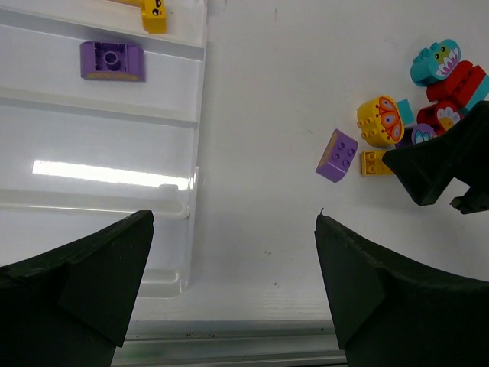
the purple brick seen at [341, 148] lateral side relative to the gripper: right
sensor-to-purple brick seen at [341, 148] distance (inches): 15
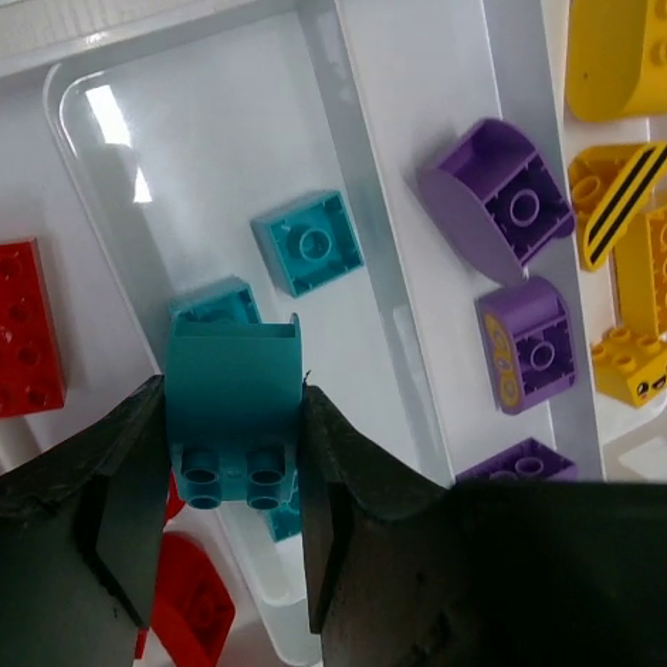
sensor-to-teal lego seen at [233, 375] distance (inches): 5
